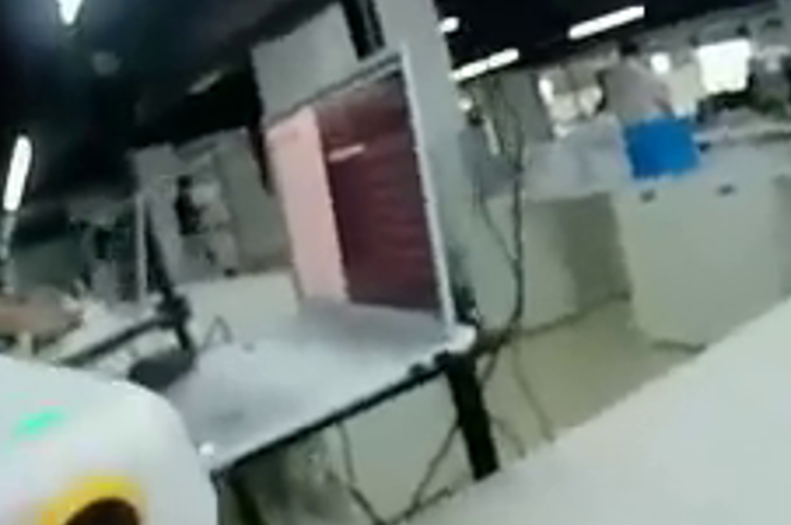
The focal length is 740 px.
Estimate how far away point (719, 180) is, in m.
2.513
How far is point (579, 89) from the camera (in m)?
4.899
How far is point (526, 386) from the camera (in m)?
3.041
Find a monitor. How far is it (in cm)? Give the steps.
Location: (351, 176)
Endpoints: (332, 88), (379, 307)
Size in the image = sqrt((379 - 332)**2 + (307 - 88)**2) = 224 px
Physical size ~ 21.5 cm
Depth = focal length * physical size / size in the image = 740 * 21.5 / 224 = 71.0 cm
